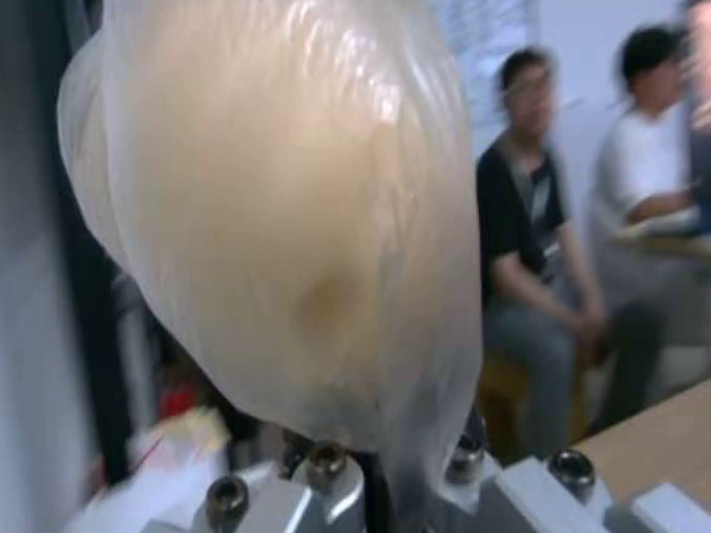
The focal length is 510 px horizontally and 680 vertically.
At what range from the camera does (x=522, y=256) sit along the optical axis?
185.1 cm

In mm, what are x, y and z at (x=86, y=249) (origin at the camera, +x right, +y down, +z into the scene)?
(-295, -14, 546)

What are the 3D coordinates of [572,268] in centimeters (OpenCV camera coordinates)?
(78.5, 0.7, 189.8)

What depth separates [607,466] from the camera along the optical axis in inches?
22.76

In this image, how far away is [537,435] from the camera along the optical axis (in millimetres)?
1546

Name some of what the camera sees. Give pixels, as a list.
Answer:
- wad (276, 175)

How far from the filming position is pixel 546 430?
1535 millimetres

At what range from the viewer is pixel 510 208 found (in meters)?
1.845

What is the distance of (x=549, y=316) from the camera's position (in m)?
1.644

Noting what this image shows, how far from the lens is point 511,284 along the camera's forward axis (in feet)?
5.882

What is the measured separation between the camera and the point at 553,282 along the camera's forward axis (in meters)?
1.904
